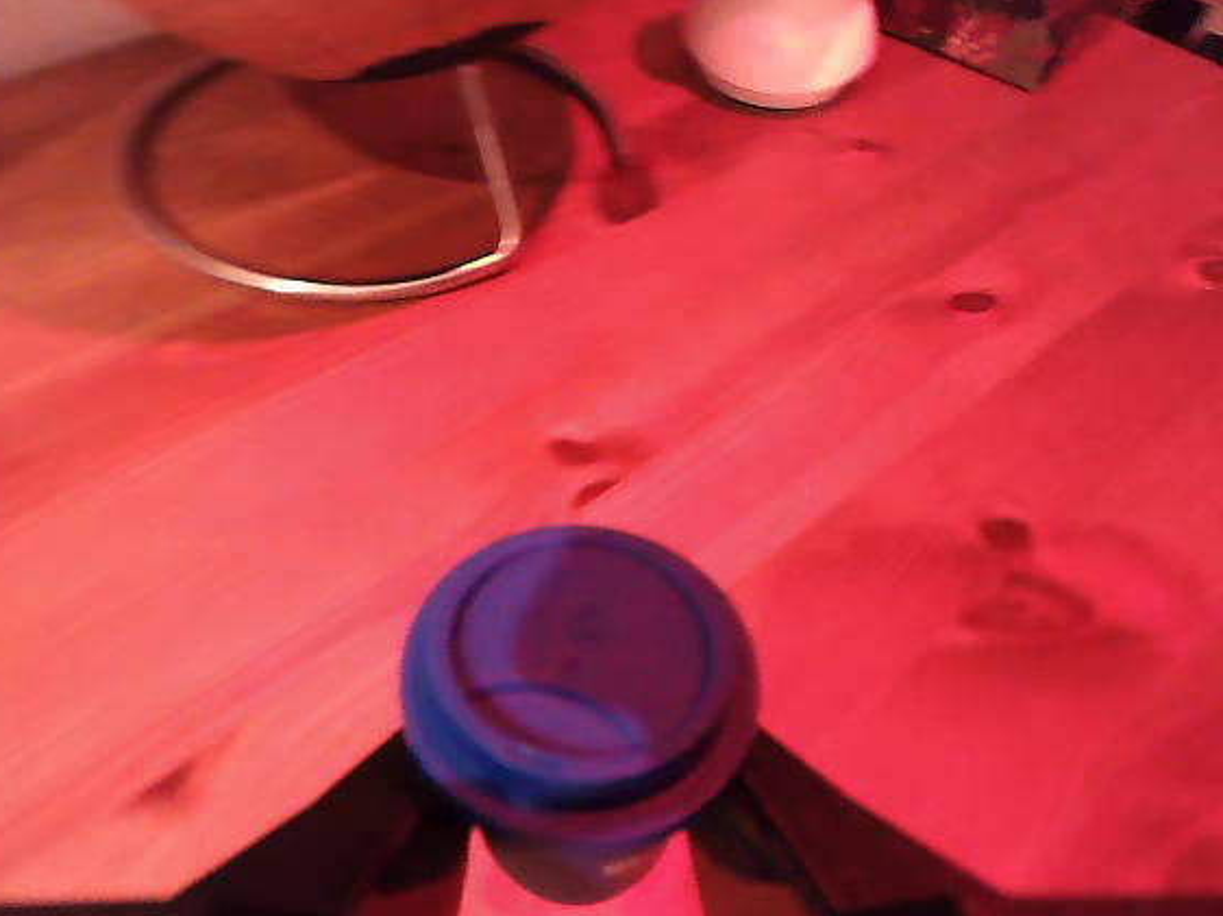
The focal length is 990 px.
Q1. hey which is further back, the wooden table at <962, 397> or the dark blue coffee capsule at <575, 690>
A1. wooden table

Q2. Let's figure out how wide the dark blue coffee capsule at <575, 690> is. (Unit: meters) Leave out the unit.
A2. 0.032

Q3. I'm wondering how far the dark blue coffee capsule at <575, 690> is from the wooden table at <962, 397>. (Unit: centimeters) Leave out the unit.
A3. 27.2

